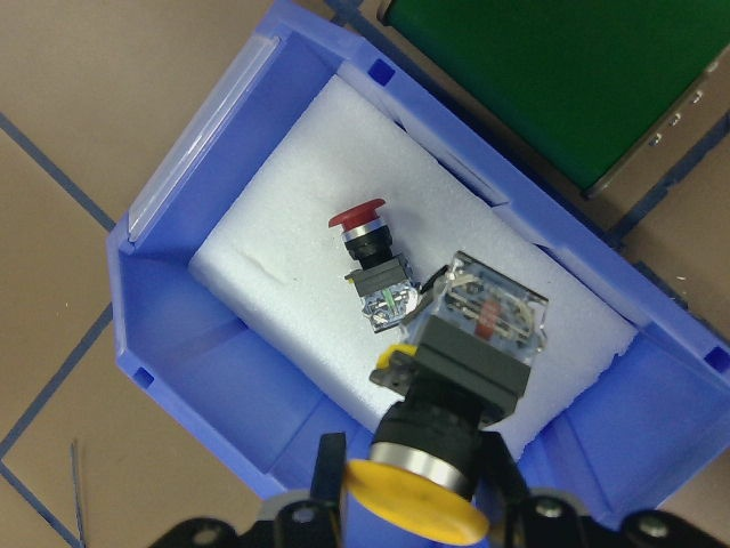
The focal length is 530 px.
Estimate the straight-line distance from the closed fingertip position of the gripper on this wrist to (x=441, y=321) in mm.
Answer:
46

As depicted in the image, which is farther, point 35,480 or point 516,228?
point 35,480

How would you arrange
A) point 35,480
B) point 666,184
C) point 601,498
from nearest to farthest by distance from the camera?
point 601,498
point 666,184
point 35,480

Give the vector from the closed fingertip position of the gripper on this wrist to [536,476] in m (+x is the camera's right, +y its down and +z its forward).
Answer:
(0.087, 0.063, 0.154)

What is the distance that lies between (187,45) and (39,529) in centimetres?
42.0

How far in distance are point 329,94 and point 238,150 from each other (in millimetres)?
69

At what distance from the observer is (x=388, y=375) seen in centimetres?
15.8

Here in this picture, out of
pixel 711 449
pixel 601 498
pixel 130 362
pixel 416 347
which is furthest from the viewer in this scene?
pixel 130 362

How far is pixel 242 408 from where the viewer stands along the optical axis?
0.978 ft

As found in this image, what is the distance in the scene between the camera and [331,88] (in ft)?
1.136

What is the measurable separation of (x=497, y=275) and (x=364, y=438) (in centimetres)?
21.2

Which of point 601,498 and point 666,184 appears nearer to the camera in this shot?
point 601,498

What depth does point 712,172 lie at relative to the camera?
0.333 m

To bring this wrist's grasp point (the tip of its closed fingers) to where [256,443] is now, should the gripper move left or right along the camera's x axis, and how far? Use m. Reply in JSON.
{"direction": "left", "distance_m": 0.073}

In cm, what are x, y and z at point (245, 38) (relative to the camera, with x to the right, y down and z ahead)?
(-8.8, -16.6, 37.3)

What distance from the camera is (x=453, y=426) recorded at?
13.7 cm

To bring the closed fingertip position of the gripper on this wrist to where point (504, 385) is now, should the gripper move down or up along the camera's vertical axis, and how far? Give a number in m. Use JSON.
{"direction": "up", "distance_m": 0.027}

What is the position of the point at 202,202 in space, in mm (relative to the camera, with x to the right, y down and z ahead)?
(-111, -47, 349)

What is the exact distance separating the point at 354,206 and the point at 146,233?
13.4 centimetres

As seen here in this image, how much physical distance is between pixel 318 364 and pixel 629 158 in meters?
0.227

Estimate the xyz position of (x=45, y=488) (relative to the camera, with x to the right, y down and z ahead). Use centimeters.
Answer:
(-27.5, 18.2, 44.4)

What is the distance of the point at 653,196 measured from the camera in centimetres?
34.0

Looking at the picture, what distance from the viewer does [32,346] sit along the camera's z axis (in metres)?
0.430

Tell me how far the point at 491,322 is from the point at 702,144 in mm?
262

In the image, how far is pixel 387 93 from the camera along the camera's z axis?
23.5 centimetres

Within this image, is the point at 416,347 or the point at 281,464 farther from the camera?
the point at 281,464

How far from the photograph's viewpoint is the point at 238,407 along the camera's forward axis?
0.976 ft
